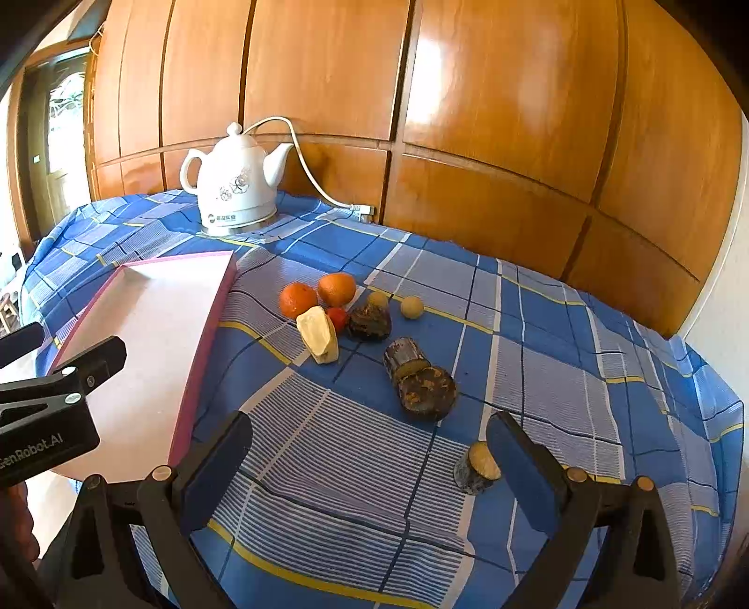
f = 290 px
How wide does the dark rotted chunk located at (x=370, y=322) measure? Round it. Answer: Roughly 4 centimetres
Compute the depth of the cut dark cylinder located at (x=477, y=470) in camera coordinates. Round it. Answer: Roughly 17 centimetres
